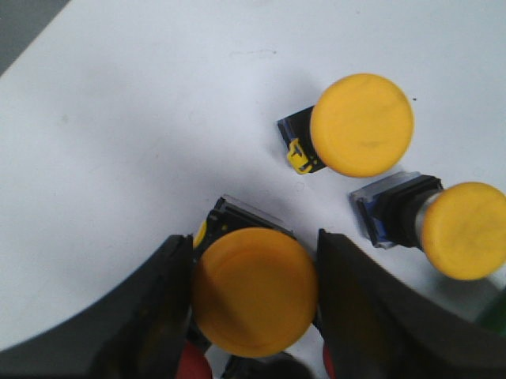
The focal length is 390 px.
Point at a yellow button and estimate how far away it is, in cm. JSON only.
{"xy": [362, 121], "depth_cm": 14.0}
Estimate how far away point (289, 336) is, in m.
0.116
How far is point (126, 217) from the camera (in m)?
0.203
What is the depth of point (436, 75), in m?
0.217
